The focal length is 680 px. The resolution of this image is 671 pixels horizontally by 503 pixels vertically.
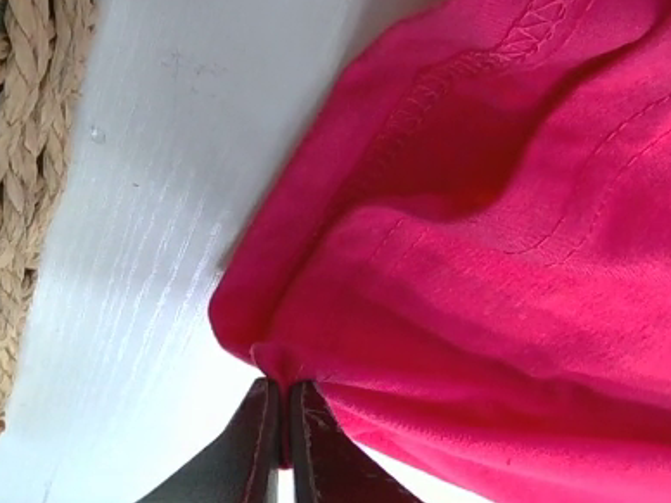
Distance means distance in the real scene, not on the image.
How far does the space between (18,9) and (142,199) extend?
6.4 centimetres

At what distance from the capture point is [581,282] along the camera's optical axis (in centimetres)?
15.7

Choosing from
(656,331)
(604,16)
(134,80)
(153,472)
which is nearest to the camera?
(604,16)

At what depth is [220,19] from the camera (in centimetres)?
13.6

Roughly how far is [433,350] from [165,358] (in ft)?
0.24

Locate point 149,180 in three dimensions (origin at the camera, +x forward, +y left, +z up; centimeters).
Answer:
(15.5, 4.5, 1.7)

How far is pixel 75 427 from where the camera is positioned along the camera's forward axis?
0.20m

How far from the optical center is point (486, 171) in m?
0.14

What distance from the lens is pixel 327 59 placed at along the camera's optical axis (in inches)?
5.47

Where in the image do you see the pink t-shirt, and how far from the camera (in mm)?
(531, 234), 133 mm

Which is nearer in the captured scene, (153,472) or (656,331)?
(656,331)

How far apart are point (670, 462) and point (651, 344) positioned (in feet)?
0.12

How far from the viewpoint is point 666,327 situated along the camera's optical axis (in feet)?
0.53

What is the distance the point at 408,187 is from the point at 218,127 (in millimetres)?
44

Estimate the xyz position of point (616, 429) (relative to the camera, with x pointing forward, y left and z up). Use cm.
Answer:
(17.4, -7.2, -4.6)

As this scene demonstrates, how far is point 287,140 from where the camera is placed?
14.8 cm

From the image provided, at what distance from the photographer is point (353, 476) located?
3.38 inches

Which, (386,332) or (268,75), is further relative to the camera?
(386,332)
